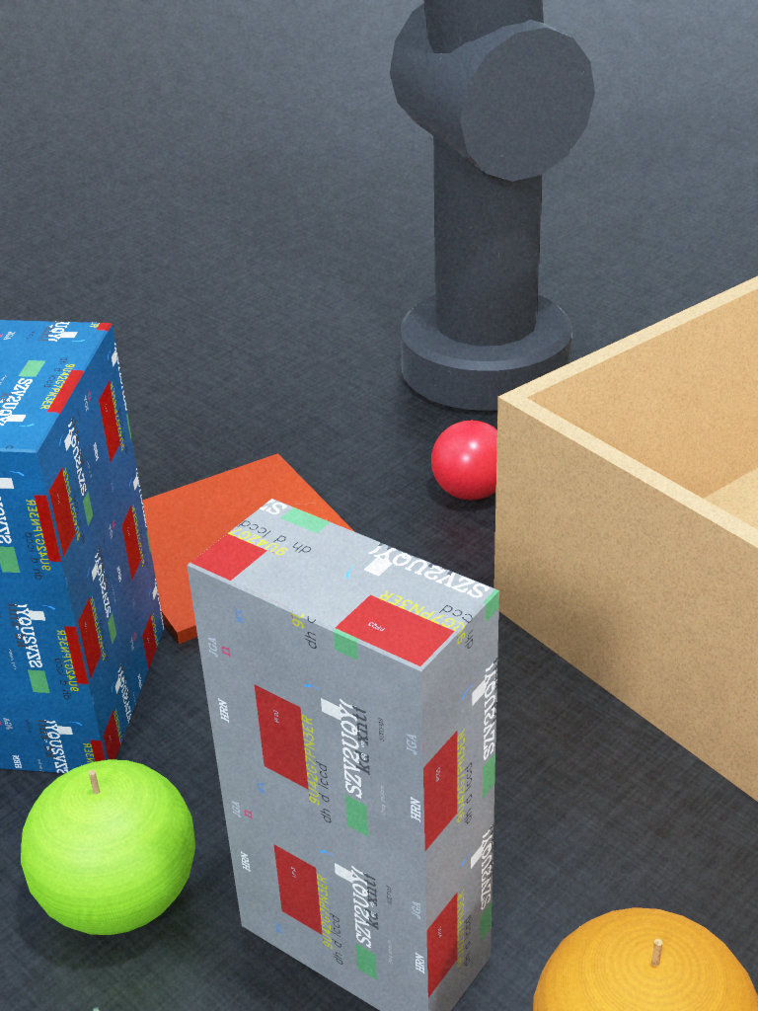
- Has the box at (353, 751) got more than 62 cm of space between it and the camera?
- Nope.
- How much distance separates the camera from the ball at (466, 460), in cm?
- About 69.6 cm.
- camera to point (181, 166) distance pls
Answer in cm.
- About 112.7 cm.
- What's the camera depth reading for point (442, 17), in cm?
- About 68.5 cm.
- What's the distance from my viewpoint to point (108, 519), in cm?
- About 55.4 cm.
- Depth-wise, which is further back, point (701, 685) or point (408, 1)?
- Point (408, 1).
- Give the range difference of point (224, 5) relative to point (219, 998). Answer in cm.
- About 103.3 cm.
- How distant is point (181, 166) from the ball at (466, 460), in cm?
- About 54.8 cm.
